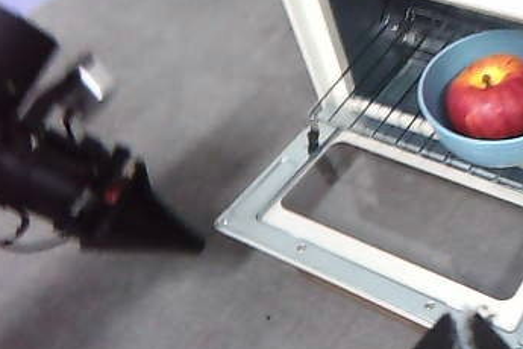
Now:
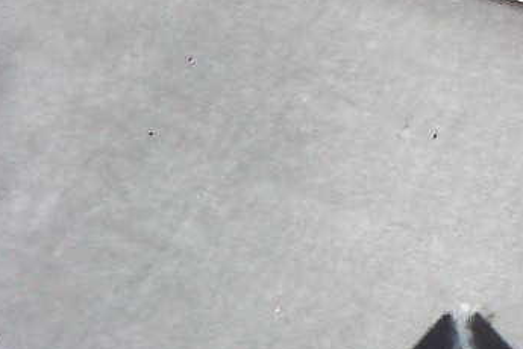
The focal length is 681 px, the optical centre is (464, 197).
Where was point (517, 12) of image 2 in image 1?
out of view
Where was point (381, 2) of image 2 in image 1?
[495, 208]
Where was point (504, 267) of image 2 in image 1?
out of view
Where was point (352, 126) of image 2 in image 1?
hidden
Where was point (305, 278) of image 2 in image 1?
out of view
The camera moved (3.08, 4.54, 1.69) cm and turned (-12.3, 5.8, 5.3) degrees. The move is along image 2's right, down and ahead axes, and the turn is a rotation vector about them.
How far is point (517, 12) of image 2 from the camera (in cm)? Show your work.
Same point in image 1: out of view, so can't triangulate
Estimated depth ≈ 56.1 cm
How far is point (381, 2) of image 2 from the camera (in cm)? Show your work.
Same point in image 1: (495, 208)
Lens distortion: small
With the camera's turn undone = (495, 208) rotated by (12.3, -5.8, -5.3) degrees = (420, 60)
Disparity in y = 60 − 2 = 58 px
Pixels from centre = 60 − 197 = -137 px
Depth = (focal length × move down − pixels from centre × move ahead) / disparity = (681 × 4.54 − (-137) × 1.69) / 58 = (3091.74 − (-231.53)) / 58 = 3323.27 / 58 = 57.3 cm
